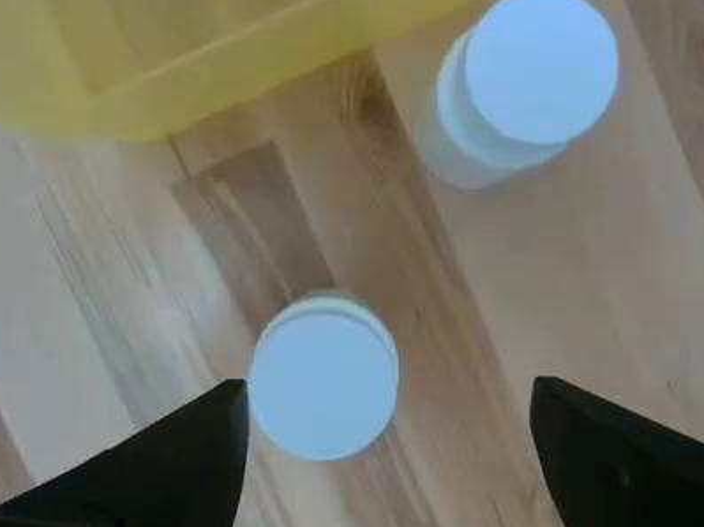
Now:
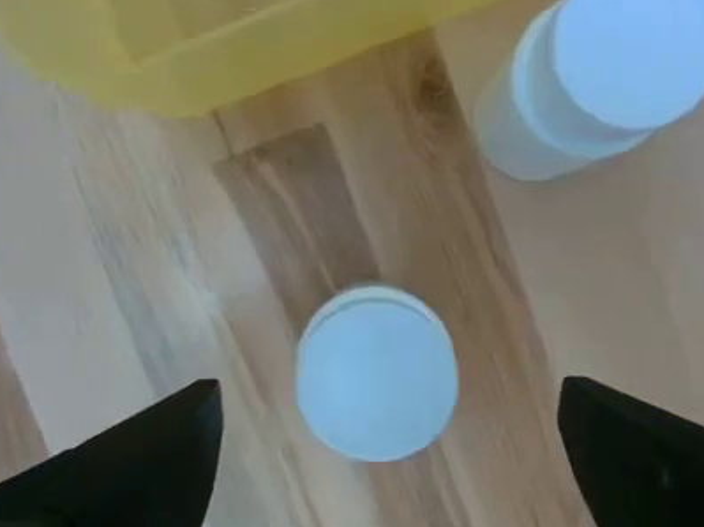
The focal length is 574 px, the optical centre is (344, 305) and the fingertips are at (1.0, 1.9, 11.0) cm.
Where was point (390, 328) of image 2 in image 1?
[332, 336]
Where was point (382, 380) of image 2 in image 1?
[327, 384]
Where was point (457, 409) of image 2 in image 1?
[402, 406]
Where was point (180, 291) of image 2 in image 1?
[146, 309]
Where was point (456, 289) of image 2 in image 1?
[407, 292]
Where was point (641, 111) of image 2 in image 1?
[549, 127]
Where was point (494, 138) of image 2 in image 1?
[431, 151]
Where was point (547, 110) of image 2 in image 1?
[470, 129]
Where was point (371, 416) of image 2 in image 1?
[318, 419]
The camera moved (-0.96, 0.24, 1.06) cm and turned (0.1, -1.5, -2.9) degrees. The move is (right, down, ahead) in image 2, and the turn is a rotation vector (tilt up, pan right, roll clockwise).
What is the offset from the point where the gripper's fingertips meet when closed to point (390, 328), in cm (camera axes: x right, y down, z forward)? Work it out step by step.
In image 1: (332, 336)
Lens distortion: small
Corrected for the turn = (332, 336) rotated by (-0.1, 1.5, 2.9) degrees = (345, 337)
Shift in x = 345 - 390 = -45 px
Pixels from centre = 345 - 344 = 1 px
Depth = (focal length · move right - pixels from centre · move ahead) / shift = (574 · (-0.96) - 1 · 1.06) / (-45) = (-551.04 - 1.06) / (-45) = -552.1 / (-45) = 12.3 cm
Right of the camera = (x - centre x) · depth / focal length = (390 - 344) · 12.3 / 574 = 1.0 cm
Down from the camera = (y - centre y) · depth / focal length = (328 - 305) · 12.3 / 574 = 0.5 cm
Offset = (right, down, depth) - fingertips = (1.0, 0.5, 12.3) - (1.0, 1.9, 11.0) = (0.0, -1.4, 1.3) cm
Between the fingers? no
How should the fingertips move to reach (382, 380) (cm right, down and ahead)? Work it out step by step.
In image 1: (327, 384)
Lens distortion: small
Corrected for the turn = (327, 384) rotated by (-0.1, 1.5, 2.9) degrees = (338, 384)
Shift in x = 338 - 382 = -44 px
Pixels from centre = 338 - 344 = -6 px
Depth = (focal length · move right - pixels from centre · move ahead) / shift = (574 · (-0.96) - (-6) · 1.06) / (-44) = (-551.04 - (-6.36)) / (-44) = -544.68 / (-44) = 12.4 cm
Right of the camera = (x - centre x) · depth / focal length = (382 - 344) · 12.4 / 574 = 0.8 cm
Down from the camera = (y - centre y) · depth / focal length = (380 - 305) · 12.4 / 574 = 1.6 cm
Offset = (right, down, depth) - fingertips = (0.8, 1.6, 12.4) - (1.0, 1.9, 11.0) = (-0.2, -0.3, 1.4) cm
Between the fingers? maybe
